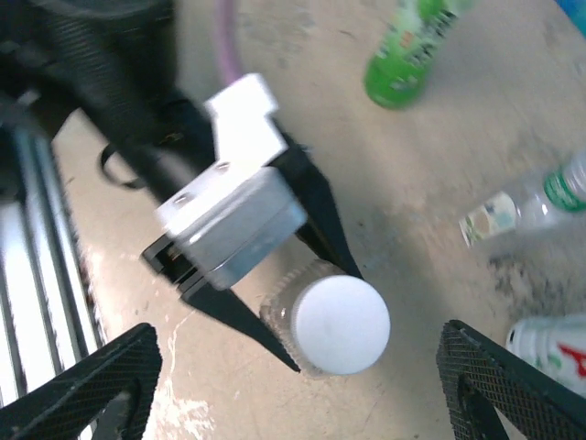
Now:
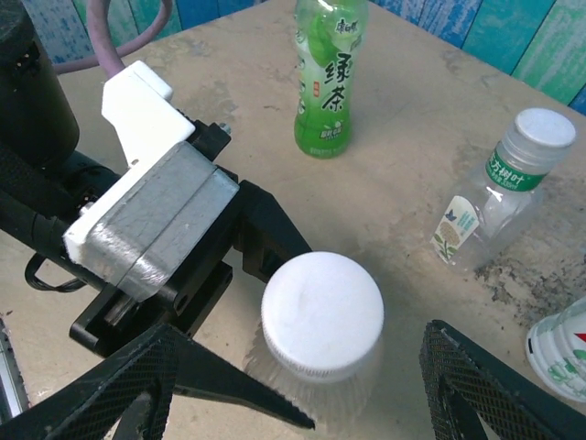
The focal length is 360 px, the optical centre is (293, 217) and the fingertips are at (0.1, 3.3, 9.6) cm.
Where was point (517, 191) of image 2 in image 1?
[563, 209]
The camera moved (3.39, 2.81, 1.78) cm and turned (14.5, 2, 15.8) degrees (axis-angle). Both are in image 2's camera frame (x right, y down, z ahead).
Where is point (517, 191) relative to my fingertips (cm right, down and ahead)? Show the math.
In image 1: (563, 209)
Lens distortion: small
With the camera's turn undone = (563, 209) rotated by (-14.5, -2, -15.8) degrees = (544, 228)
Disparity in y = 228 - 191 = 37 px
Pixels from centre = 228 - 217 = 11 px
Depth = (focal length · move down - pixels from centre · move ahead) / disparity = (360 · 2.81 - 11 · 1.78) / 37 = (1011.6 - 19.58) / 37 = 992.02 / 37 = 26.8 cm
Right of the camera ≈ 16.9 cm
Down from the camera ≈ -2.0 cm
From the fingertips = (right, down, depth) - fingertips = (16.9, -2.0, 26.8) - (0.1, 3.3, 9.6) = (16.8, -5.3, 17.2) cm
Between the fingers? no
